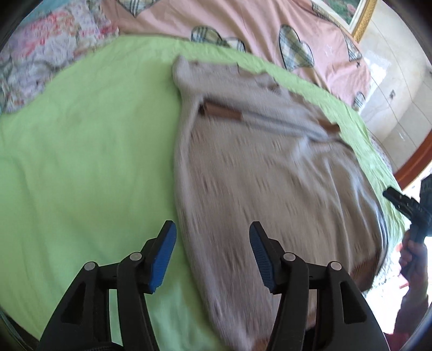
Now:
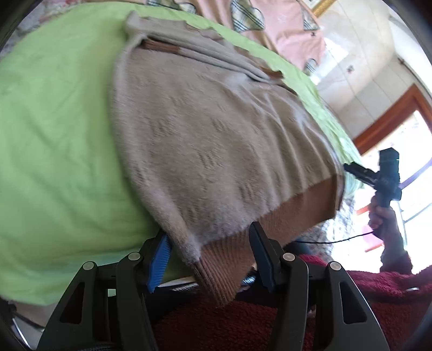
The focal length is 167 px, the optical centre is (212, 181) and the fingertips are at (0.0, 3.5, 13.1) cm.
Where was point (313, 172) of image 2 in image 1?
[361, 250]
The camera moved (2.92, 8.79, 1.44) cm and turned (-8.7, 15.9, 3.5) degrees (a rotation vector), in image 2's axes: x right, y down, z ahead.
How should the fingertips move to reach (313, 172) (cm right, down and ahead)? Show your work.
Match in image 1: (361, 250)
Lens distortion: too large to triangulate
Depth ≈ 23.5 cm
Right of the camera ≈ 16.5 cm
Down from the camera ≈ -1.5 cm
From the fingertips = (right, down, depth) - fingertips = (16.5, -1.5, 23.5) - (0.0, 3.5, 13.1) = (16.5, -5.0, 10.4) cm
If I closed now, would that point be between the fingertips? no
